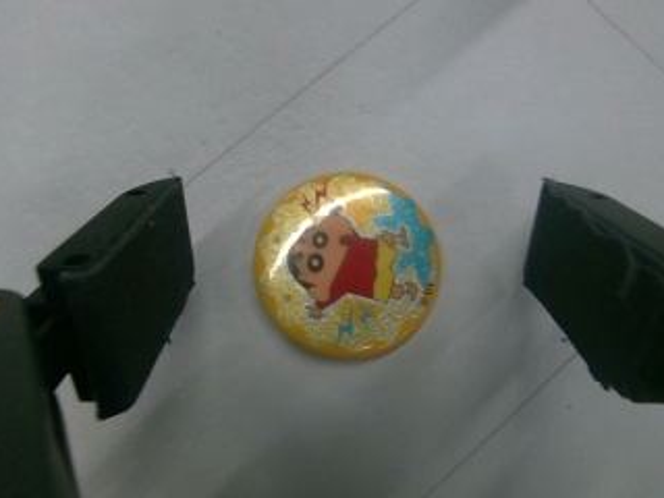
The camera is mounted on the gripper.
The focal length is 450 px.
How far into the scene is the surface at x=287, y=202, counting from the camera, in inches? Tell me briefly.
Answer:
The surface at x=287, y=202 is at a depth of 4.3 in.
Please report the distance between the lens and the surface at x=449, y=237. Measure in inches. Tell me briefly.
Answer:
The depth of the surface at x=449, y=237 is 4.4 in.
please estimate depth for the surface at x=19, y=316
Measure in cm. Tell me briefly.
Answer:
In camera coordinates, the surface at x=19, y=316 has a depth of 6.1 cm.
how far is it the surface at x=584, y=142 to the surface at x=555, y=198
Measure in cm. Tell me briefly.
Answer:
Going straight from the surface at x=584, y=142 to the surface at x=555, y=198 covers 4.0 cm.
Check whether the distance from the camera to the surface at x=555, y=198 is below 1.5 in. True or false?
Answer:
false
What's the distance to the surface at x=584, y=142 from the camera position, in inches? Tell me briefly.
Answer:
The surface at x=584, y=142 has a depth from the camera of 4.5 in.
